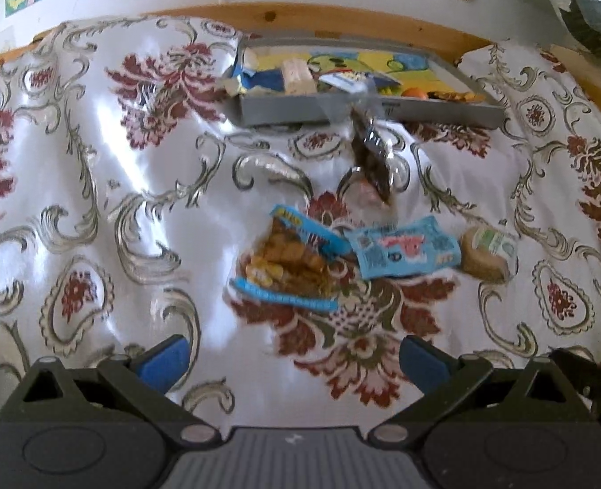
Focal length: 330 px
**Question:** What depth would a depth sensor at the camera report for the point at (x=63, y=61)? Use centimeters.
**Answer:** approx. 26.1 cm

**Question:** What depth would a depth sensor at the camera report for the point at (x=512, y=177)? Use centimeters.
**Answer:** approx. 31.6 cm

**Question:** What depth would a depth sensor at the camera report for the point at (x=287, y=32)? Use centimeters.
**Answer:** approx. 49.5 cm

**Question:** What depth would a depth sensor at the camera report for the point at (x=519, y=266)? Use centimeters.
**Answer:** approx. 24.5 cm

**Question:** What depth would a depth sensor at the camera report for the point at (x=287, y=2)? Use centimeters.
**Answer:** approx. 46.7 cm

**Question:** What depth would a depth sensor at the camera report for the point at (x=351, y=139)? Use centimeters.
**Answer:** approx. 27.7 cm

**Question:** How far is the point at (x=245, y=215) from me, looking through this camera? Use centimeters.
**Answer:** approx. 27.4 cm

